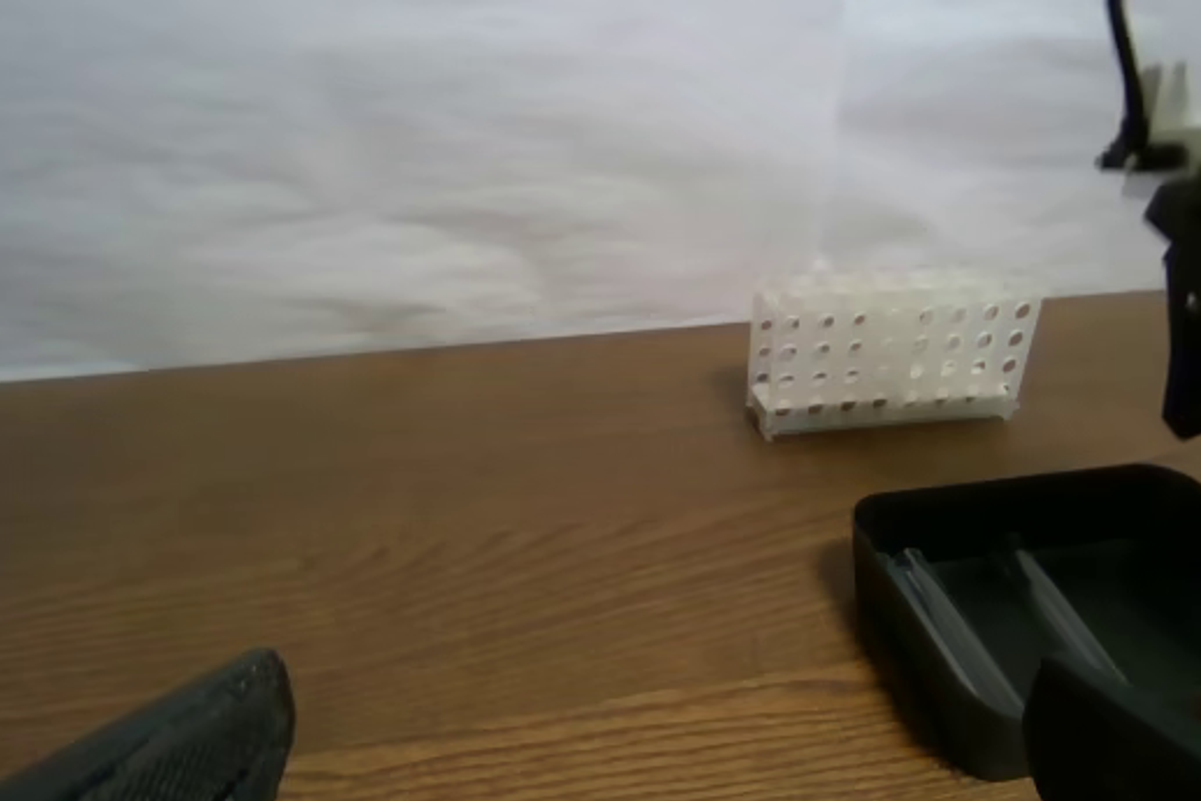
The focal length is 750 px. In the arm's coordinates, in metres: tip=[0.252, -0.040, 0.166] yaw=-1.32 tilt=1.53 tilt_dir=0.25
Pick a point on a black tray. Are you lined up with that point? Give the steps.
Black tray: pixel (946, 674)
Spot straight below the gripper: below the image
Offset right in the image: about 0.104 m
Offset up in the image: about 0.133 m
Image right, in the arm's axes = (cos(yaw), sin(yaw)) = (cos(-1.32), sin(-1.32)) = (0.248, -0.969)
Image up, in the arm's axes = (-sin(yaw), cos(yaw)) = (0.969, 0.248)
Move = offset right * image right + offset up * image up = 0.104 * (0.248, -0.969) + 0.133 * (0.969, 0.248) = (0.155, -0.068) m
Goal = tip + move = (0.252, -0.040) + (0.155, -0.068) = (0.407, -0.108) m
Distance to move = sqrt(0.155^2 + (-0.068)^2) = 0.169 m
Lined up (within 0.02 m)? 0.169 >= 0.02, so no
